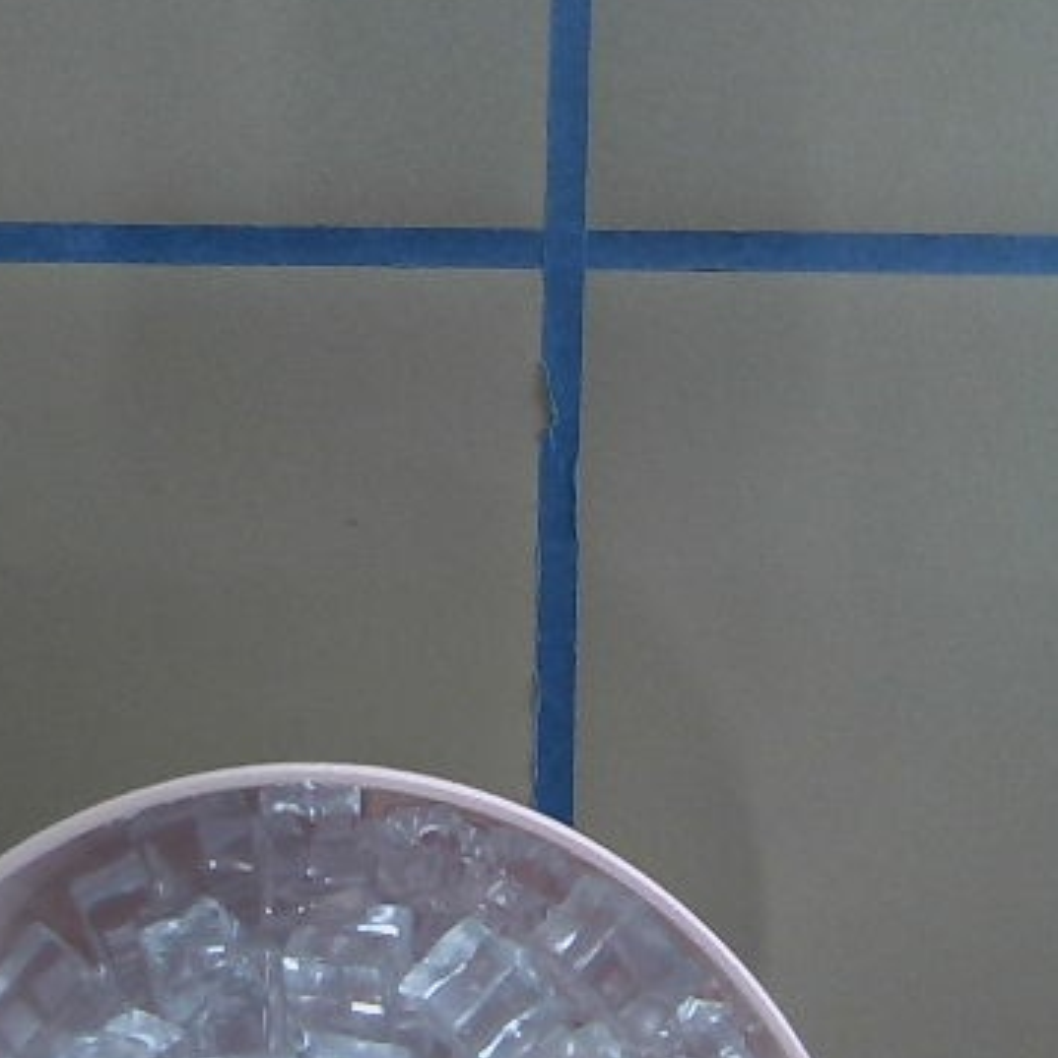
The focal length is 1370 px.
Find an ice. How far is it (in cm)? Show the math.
Pixel: (344, 961)
Edge pixels: (282, 970), (406, 970)
Size in pixels = 406 − 282 = 124 px
True size ≈ 2.6 cm
Depth = focal length × true size ÷ size in pixels = 1370 × 2.6 ÷ 124 = 28.7 cm
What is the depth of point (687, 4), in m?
0.34
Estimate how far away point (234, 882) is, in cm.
28.6
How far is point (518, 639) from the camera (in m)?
0.34
